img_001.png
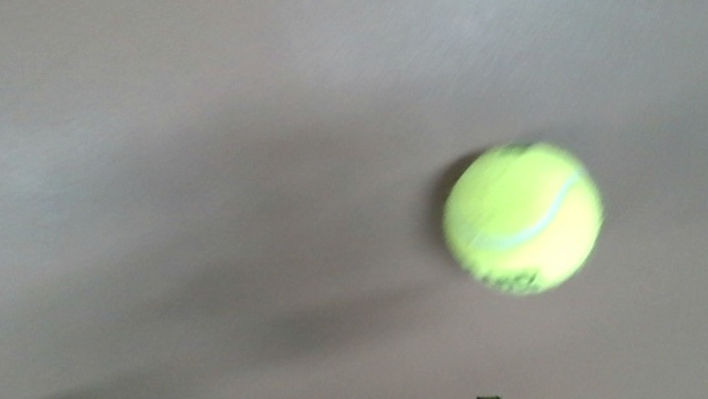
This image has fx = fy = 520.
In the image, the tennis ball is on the right.
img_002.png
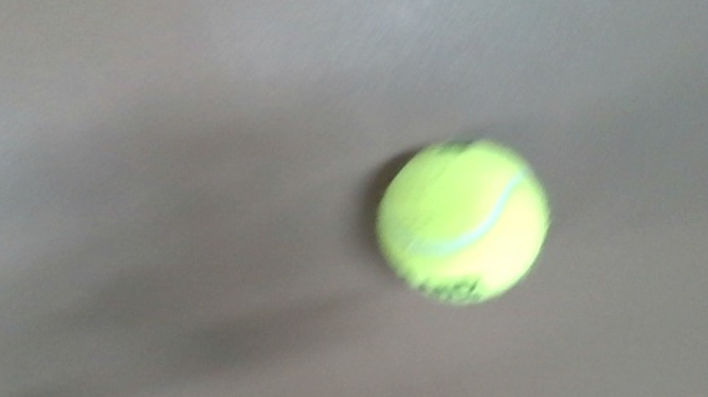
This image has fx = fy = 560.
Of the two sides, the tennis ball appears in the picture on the right.
